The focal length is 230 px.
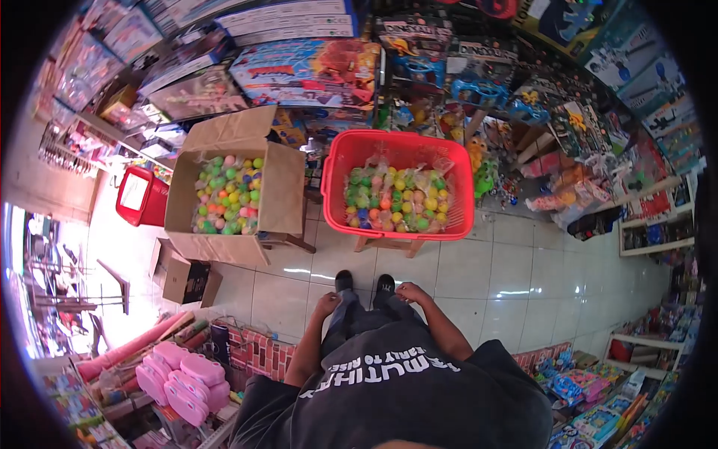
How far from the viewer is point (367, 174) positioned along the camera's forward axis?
0.748 m

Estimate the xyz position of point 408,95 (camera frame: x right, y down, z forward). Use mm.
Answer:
(248, -661, 1020)

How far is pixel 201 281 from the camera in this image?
1.241m

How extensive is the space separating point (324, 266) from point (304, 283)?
0.178 m

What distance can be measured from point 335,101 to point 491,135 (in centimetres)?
113.2

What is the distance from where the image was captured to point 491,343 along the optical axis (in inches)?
12.15

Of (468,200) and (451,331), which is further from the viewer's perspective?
(468,200)

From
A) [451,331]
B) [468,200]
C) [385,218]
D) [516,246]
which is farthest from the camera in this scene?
[516,246]

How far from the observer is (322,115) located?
2.560 ft

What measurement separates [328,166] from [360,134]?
0.149 metres

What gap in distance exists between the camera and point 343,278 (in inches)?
53.87

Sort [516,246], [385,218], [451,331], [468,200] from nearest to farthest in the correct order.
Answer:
[451,331], [468,200], [385,218], [516,246]

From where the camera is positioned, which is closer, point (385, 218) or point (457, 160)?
point (457, 160)

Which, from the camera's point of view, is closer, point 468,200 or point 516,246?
point 468,200

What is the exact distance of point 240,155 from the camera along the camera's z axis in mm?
691

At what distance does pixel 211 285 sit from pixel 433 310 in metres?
1.478

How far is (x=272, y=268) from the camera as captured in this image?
145.8cm

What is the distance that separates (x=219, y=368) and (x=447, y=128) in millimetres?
1506

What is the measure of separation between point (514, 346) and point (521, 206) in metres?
1.034

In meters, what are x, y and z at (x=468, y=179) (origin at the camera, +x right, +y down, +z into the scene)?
(0.306, -0.130, 0.594)

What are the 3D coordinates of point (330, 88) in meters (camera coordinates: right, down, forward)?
(-0.079, -0.371, 0.543)

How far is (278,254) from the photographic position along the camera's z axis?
146.3 cm

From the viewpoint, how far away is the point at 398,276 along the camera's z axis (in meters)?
1.391
